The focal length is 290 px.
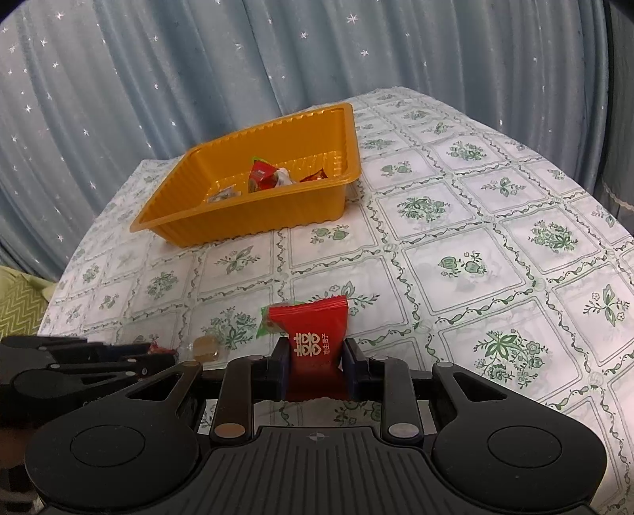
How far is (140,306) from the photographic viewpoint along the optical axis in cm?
29.9

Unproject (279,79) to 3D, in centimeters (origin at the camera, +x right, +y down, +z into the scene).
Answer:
(-9.2, -49.6, 63.6)

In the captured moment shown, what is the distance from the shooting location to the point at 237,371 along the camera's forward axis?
0.09m

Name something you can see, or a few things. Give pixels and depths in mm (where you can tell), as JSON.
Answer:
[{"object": "blue starred curtain", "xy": [198, 79], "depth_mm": 642}, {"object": "red snack packet", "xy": [313, 325], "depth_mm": 148}, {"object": "yellow-green zigzag cushion", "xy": [19, 294]}]

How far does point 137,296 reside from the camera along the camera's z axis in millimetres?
314

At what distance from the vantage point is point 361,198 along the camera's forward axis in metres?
0.32

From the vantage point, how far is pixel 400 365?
90 millimetres

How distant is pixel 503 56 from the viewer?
0.54 meters

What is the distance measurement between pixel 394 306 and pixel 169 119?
31.65 inches

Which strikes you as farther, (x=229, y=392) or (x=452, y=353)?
(x=452, y=353)

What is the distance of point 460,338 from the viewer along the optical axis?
17.8 centimetres

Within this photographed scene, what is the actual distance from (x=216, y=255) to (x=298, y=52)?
63.6 centimetres

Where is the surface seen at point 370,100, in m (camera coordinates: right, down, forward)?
(0.125, -0.399, 0.588)

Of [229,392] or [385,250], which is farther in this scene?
[385,250]

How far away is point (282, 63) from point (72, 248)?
1032mm

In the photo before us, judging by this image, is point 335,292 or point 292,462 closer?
point 292,462

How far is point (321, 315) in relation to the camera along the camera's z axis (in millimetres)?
152

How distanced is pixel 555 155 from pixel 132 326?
1394 mm
